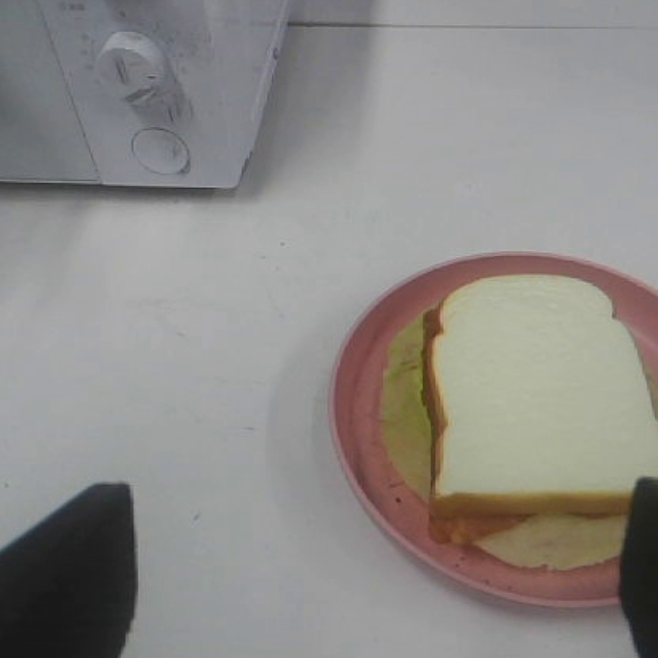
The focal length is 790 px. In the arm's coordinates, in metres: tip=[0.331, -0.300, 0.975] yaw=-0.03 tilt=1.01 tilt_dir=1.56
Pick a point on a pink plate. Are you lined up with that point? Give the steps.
Pink plate: pixel (364, 363)
Going straight down, the gripper lands: below the picture
Offset right in the picture ≈ -0.007 m
Offset up in the picture ≈ 0.199 m
Picture right, in the arm's axes = (cos(yaw), sin(yaw)) = (cos(-0.03), sin(-0.03)) = (1.000, -0.030)
Picture up, in the arm's axes = (-sin(yaw), cos(yaw)) = (0.030, 1.000)
Move = offset right * picture right + offset up * picture up = -0.007 * (1.000, -0.030) + 0.199 * (0.030, 1.000) = (-0.001, 0.199) m
Target = tip + move = (0.331, -0.300) + (-0.001, 0.199) = (0.330, -0.101) m
Distance to move = sqrt((-0.001)^2 + 0.199^2) = 0.199 m
Lined up (within 0.02 m)? 0.199 >= 0.02, so no
